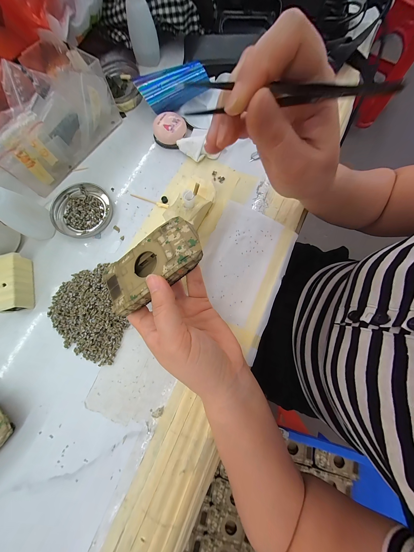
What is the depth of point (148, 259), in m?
0.159
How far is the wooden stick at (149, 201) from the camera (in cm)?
25.9
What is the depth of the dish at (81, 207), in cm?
25.3
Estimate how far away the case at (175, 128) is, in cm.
27.6
